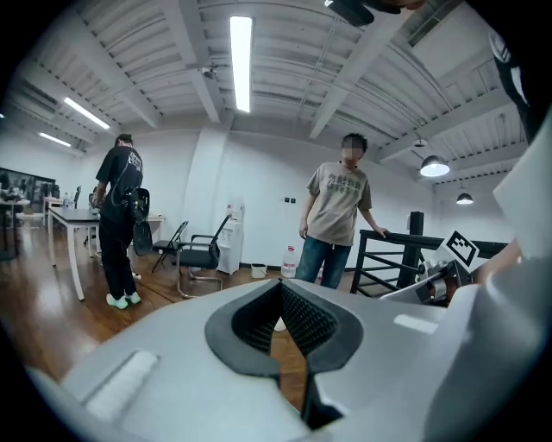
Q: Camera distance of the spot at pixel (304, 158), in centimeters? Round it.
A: approximately 238 centimeters
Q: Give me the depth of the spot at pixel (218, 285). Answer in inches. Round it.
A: approximately 60 inches
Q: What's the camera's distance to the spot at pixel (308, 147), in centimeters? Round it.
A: approximately 239 centimeters
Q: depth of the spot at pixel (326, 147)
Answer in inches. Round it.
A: approximately 96 inches
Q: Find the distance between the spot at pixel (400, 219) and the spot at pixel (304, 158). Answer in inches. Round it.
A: approximately 110 inches
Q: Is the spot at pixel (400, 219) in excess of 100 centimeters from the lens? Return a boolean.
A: true
